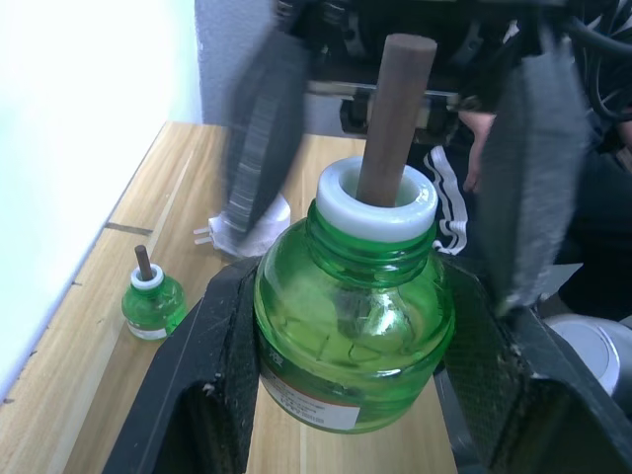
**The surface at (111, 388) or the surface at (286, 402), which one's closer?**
surface at (286, 402)

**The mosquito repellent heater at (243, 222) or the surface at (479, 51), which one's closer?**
mosquito repellent heater at (243, 222)

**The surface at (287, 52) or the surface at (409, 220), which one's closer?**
surface at (409, 220)

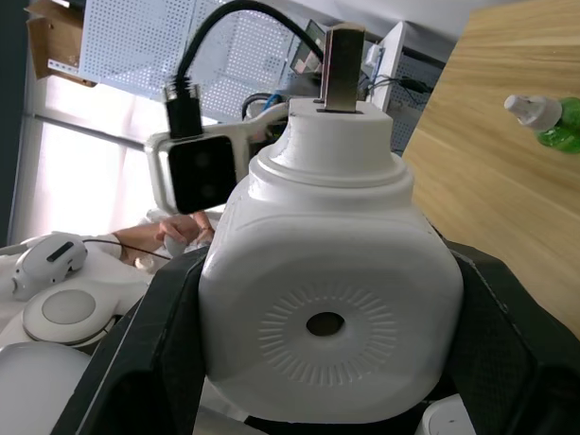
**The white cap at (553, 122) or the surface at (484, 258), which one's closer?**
surface at (484, 258)

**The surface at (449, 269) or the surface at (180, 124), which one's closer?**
surface at (449, 269)

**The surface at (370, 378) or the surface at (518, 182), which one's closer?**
surface at (370, 378)

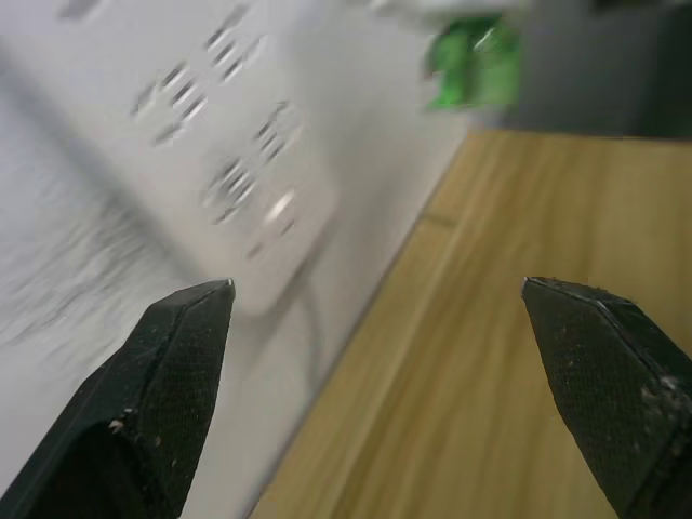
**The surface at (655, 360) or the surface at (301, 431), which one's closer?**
surface at (655, 360)

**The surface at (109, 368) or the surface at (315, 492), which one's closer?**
surface at (109, 368)

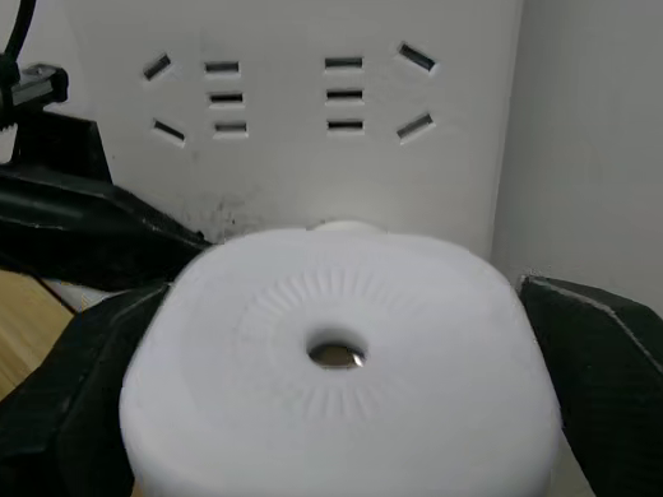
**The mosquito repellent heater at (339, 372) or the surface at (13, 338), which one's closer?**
mosquito repellent heater at (339, 372)

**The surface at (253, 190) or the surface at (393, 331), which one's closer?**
surface at (393, 331)

